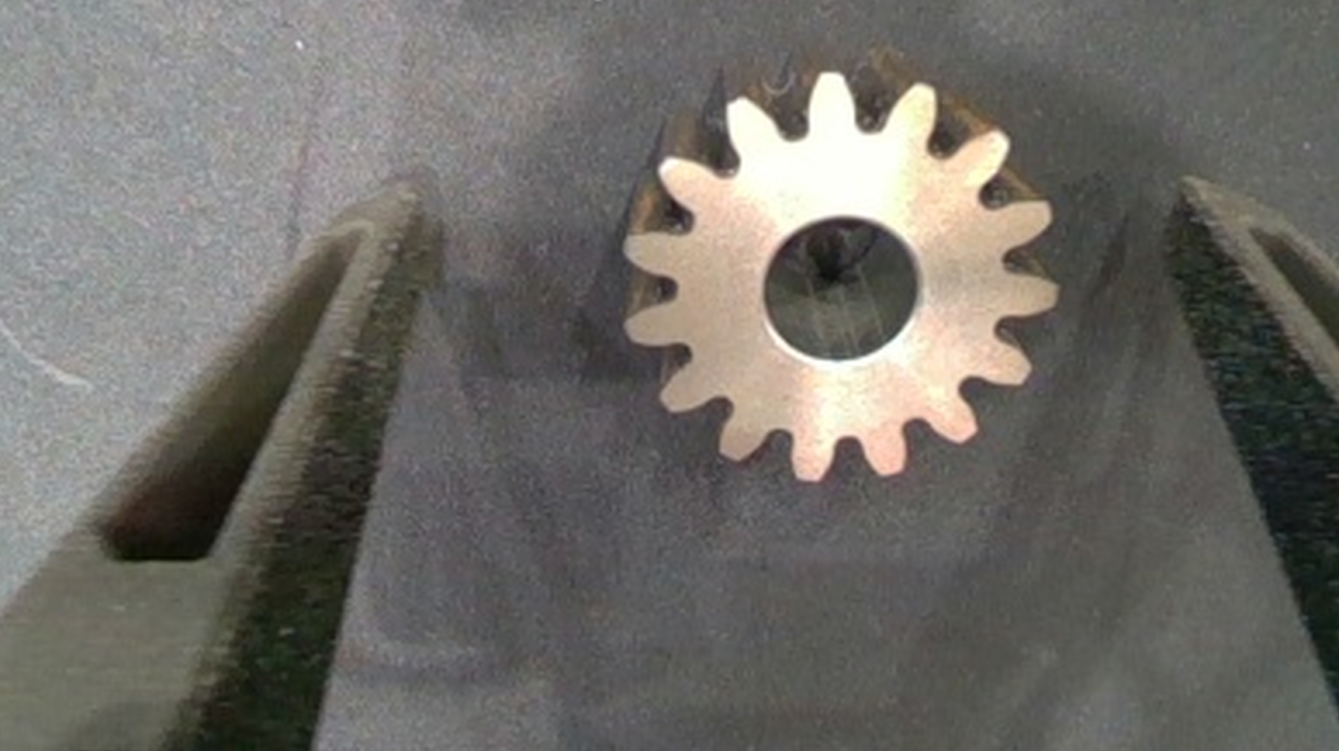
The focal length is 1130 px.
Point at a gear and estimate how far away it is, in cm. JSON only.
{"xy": [852, 198], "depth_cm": 10.3}
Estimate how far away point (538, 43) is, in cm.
12.6
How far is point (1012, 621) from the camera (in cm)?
15.2
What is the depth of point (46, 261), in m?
0.134
